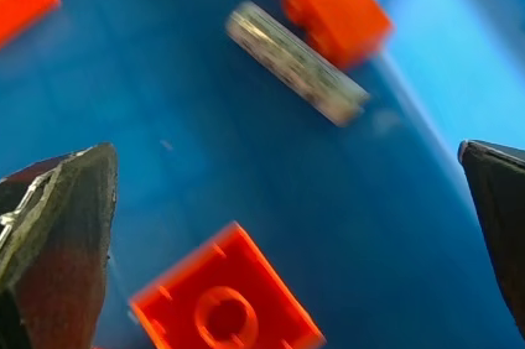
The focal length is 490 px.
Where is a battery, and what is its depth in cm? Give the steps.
Location: (317, 82)
Endpoints: (232, 13), (358, 114)
Apparent span = sqrt((358 - 232)**2 + (114 - 13)**2) = 161 px
Actual span ~ 5.0 cm
Distance = focal length * actual span / apparent span = 490 * 5.0 / 161 = 15.2 cm
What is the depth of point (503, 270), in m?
0.083
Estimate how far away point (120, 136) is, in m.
0.146
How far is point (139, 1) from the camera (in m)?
0.165
